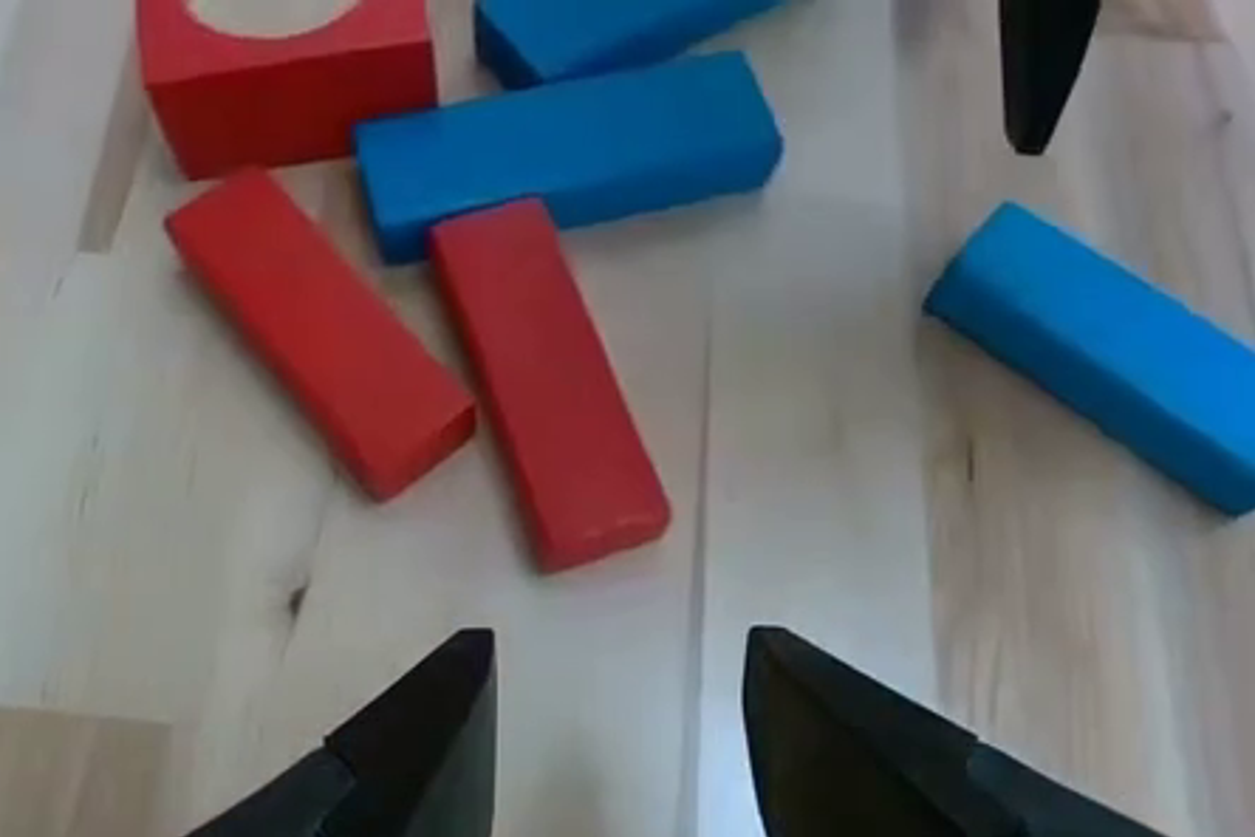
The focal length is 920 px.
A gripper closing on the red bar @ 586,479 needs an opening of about 2.4 cm.
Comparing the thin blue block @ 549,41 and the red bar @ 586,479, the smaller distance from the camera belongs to the red bar.
